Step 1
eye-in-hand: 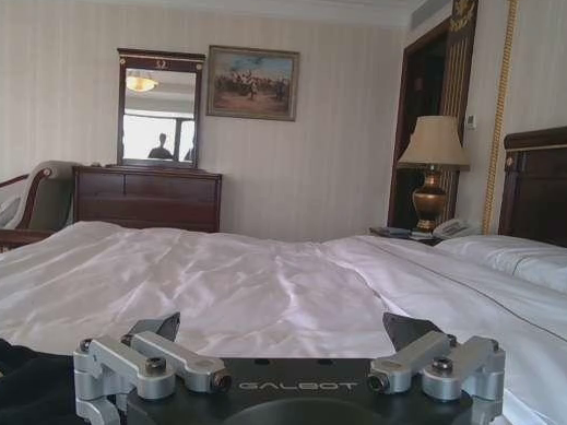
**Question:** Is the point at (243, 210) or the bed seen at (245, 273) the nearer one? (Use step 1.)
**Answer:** bed seen at (245, 273)

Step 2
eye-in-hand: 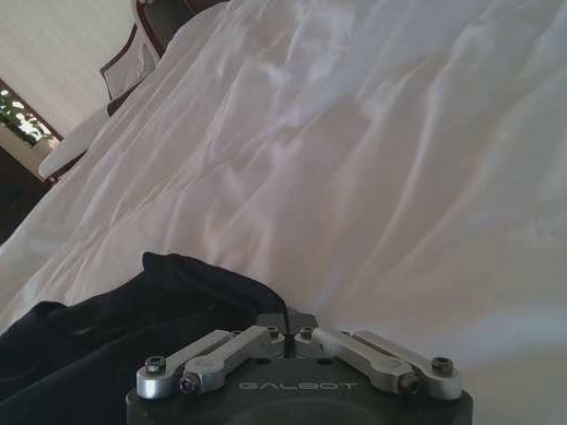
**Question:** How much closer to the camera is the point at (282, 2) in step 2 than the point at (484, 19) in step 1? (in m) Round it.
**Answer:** 1.9

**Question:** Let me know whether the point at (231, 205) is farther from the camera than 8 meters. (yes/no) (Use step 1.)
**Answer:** No

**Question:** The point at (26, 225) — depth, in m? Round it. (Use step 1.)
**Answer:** 3.0

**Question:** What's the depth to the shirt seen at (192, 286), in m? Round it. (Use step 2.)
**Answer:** 0.3

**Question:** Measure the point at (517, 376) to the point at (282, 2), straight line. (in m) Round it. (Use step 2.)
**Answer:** 0.8

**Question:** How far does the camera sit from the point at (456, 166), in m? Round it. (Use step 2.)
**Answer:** 0.2

